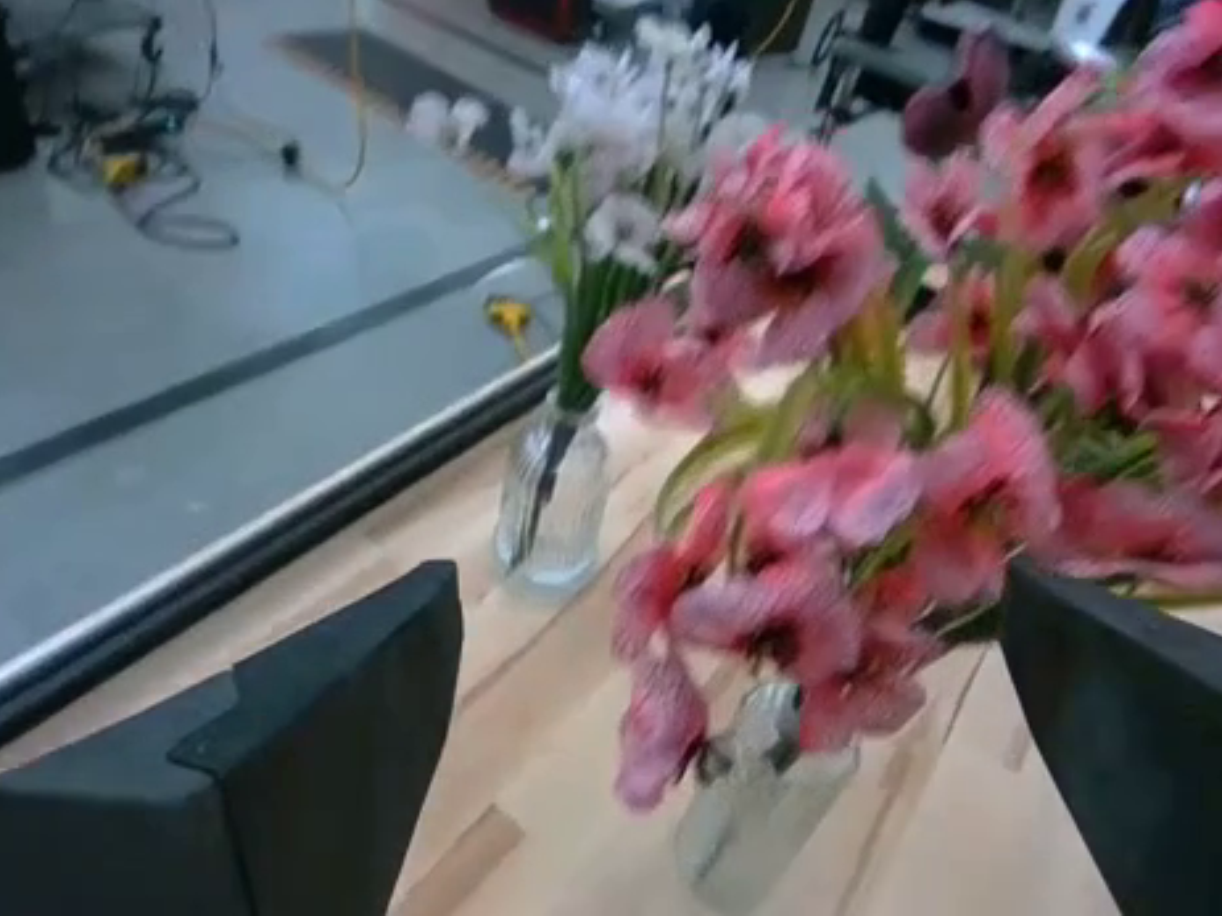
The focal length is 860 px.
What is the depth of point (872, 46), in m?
1.112
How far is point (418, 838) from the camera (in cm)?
40.3
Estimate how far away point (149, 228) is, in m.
2.242
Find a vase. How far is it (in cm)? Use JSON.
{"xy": [555, 492], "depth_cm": 48.3}
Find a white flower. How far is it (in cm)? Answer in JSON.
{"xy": [618, 233], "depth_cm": 35.1}
